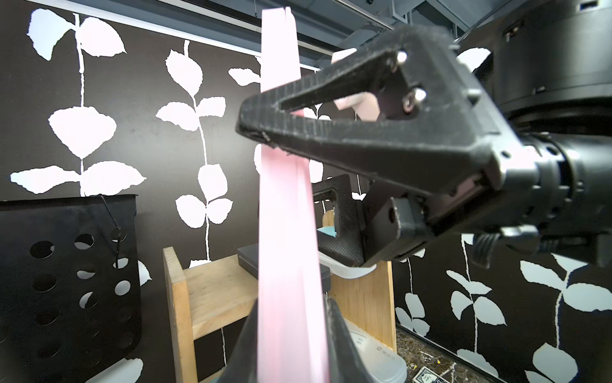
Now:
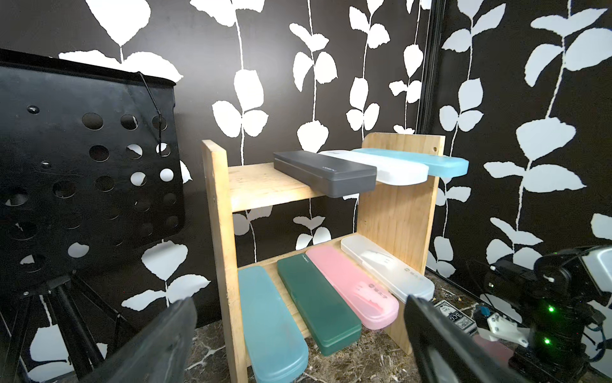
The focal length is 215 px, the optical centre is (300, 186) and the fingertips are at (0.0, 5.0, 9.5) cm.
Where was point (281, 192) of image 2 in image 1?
[244, 306]
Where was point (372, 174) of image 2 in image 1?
[326, 276]
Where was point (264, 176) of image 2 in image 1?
[228, 279]
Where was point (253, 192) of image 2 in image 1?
[215, 311]
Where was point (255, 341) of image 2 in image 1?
out of view
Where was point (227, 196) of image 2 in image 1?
[188, 324]
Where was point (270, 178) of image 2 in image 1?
[233, 282]
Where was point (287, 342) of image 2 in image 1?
out of view
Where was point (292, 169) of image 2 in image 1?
[254, 271]
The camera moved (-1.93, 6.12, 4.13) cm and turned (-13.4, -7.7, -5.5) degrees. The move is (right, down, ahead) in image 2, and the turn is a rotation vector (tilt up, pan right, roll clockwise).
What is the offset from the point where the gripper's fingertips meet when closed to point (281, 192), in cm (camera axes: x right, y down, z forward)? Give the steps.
In image 1: (244, 306)
Lens distortion: small, but non-square pixels can throw off triangulation
Depth ≈ 26.2 cm
Right of the camera = (x − centre x) × depth ÷ focal length = (281 − 300) × 26.2 ÷ 215 = -2.3 cm
Down from the camera = (y − centre y) × depth ÷ focal length = (192 − 186) × 26.2 ÷ 215 = 0.7 cm
Offset = (right, down, depth) − fingertips = (-2.3, 0.7, 26.2) − (0.0, 5.0, 9.5) = (-2.3, -4.3, 16.7) cm
Between the fingers? no
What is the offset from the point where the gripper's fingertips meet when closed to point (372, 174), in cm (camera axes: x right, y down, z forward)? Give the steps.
In image 1: (326, 276)
Lens distortion: small, but non-square pixels can throw off triangulation
Depth ≈ 25.1 cm
Right of the camera = (x − centre x) × depth ÷ focal length = (372 − 300) × 25.1 ÷ 215 = 8.4 cm
Down from the camera = (y − centre y) × depth ÷ focal length = (174 − 186) × 25.1 ÷ 215 = -1.4 cm
Offset = (right, down, depth) − fingertips = (8.4, -1.4, 25.1) − (0.0, 5.0, 9.5) = (8.4, -6.4, 15.6) cm
Between the fingers? no
